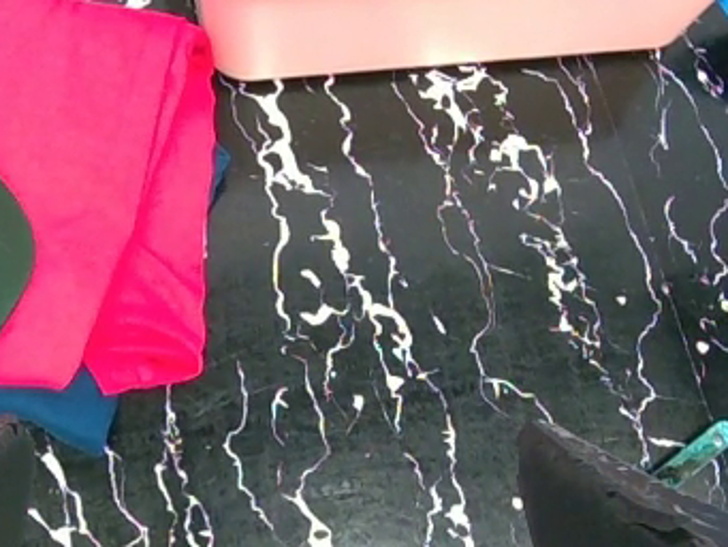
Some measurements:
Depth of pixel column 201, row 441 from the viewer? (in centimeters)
38.0
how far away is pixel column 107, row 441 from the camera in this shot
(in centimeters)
37.2
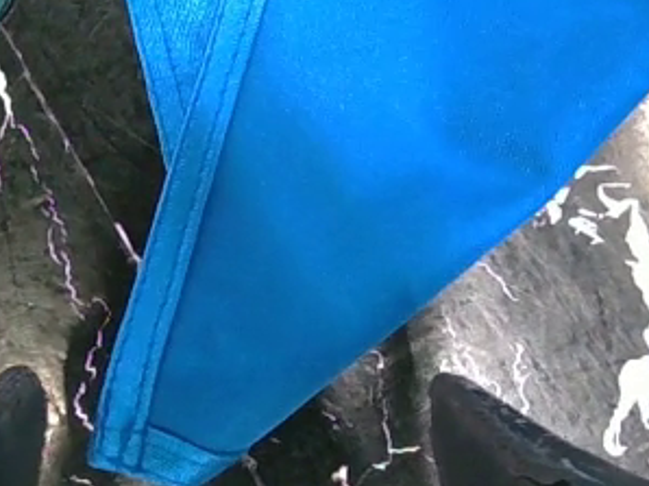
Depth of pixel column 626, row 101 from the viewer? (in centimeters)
16.8
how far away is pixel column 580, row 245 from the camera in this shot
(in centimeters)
17.1
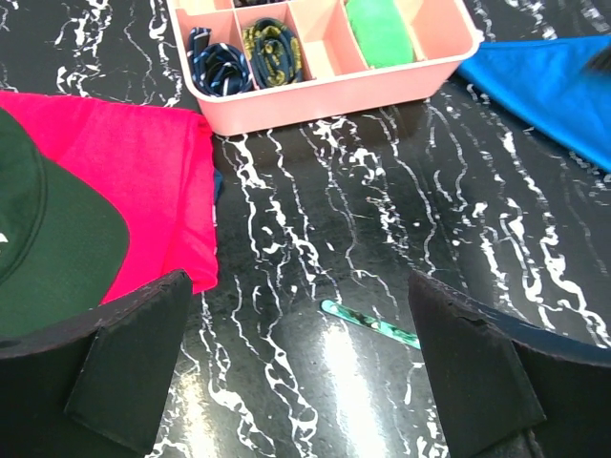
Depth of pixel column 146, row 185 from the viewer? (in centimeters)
36.2
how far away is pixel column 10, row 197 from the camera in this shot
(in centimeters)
29.8
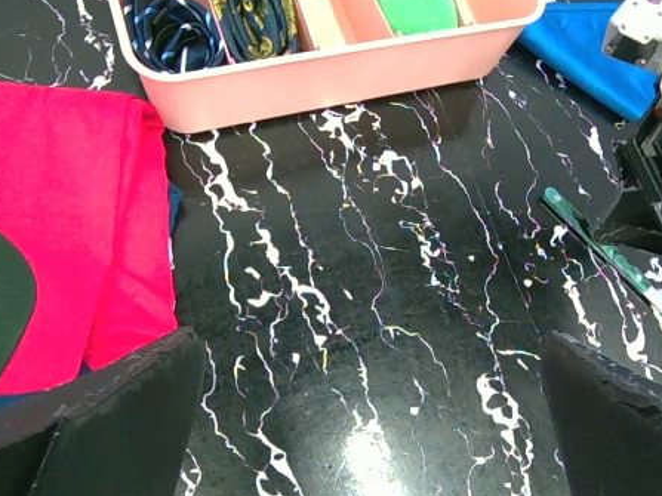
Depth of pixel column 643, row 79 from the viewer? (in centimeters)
52.3
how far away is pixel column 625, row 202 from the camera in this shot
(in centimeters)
37.5
